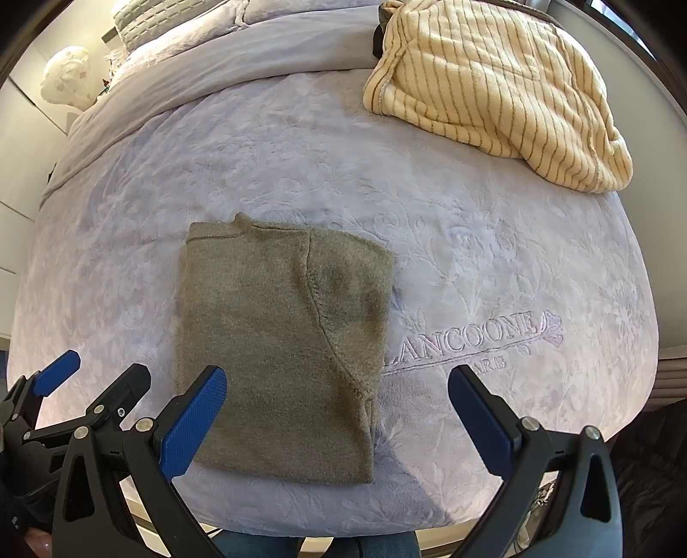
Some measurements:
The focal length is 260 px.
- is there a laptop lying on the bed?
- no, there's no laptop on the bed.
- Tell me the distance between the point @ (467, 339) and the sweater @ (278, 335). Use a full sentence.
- The estimated distance from the sweater @ (278, 335) to the point @ (467, 339) is 20.5 cm.
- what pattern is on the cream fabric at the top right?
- thin darker stripes
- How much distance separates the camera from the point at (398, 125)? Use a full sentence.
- The estimated depth of the point at (398, 125) from the camera is 34.9 cm.
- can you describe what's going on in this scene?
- a wide-angle view looks down on a bed with a pale lavender-grey cover, with a folded grey-brown knit garment lying on it. a cream striped fabric item sits near the top right, and black grippers with blue pads reach in from the bottom. someone's legs in blue pants are partly visible at the bottom edge.
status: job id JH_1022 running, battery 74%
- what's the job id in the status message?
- JH_1022
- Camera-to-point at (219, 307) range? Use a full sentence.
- The distance from the camera to the point at (219, 307) is 27.2 cm.
